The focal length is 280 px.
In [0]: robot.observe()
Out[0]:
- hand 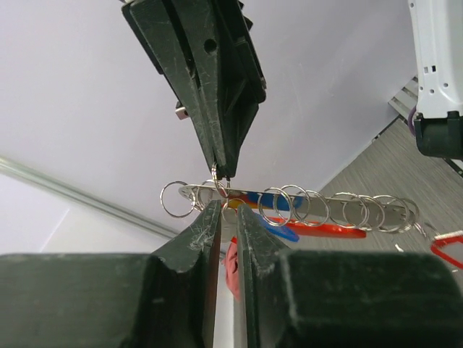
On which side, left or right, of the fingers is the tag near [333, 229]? right
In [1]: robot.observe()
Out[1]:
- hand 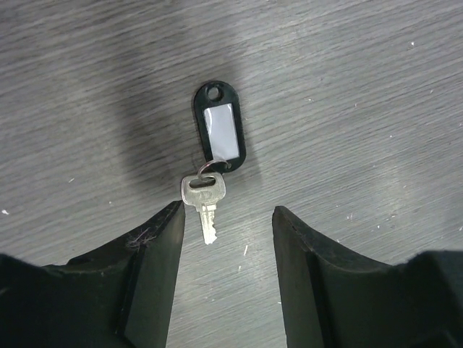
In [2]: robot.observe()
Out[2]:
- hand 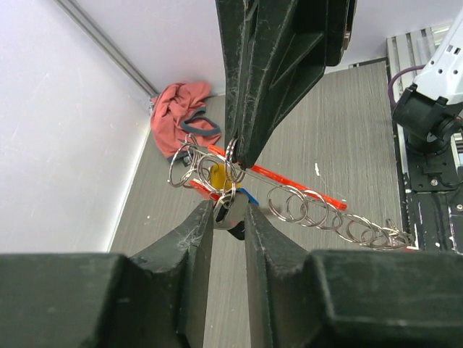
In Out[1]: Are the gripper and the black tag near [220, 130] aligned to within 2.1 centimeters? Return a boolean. false
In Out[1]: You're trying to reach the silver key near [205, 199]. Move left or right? left
